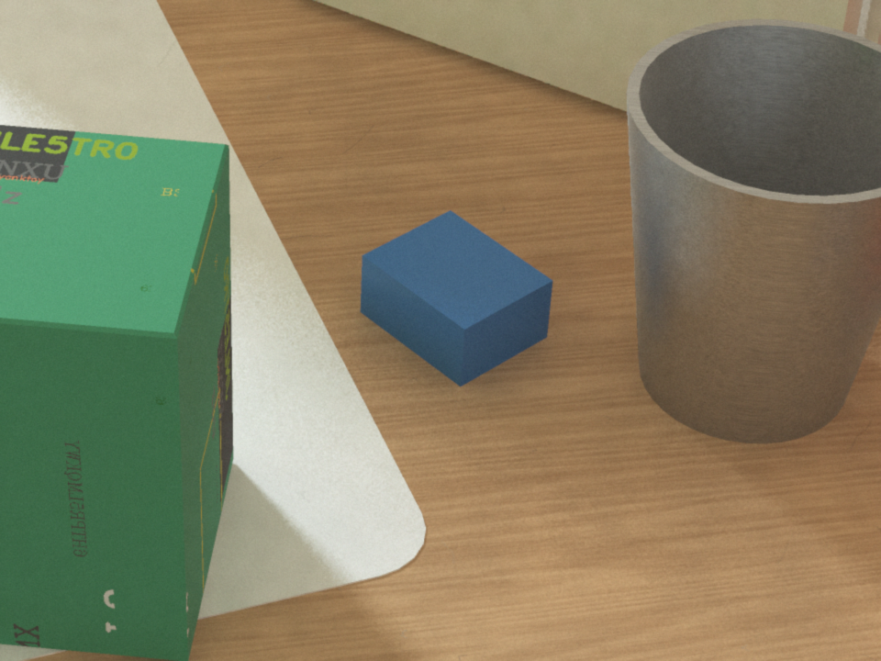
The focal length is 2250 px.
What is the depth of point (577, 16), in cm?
67.5
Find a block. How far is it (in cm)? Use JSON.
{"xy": [455, 296], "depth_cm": 58.5}
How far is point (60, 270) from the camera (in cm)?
46.1
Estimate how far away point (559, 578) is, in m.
0.535
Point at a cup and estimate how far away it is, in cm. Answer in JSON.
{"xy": [748, 260], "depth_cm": 52.9}
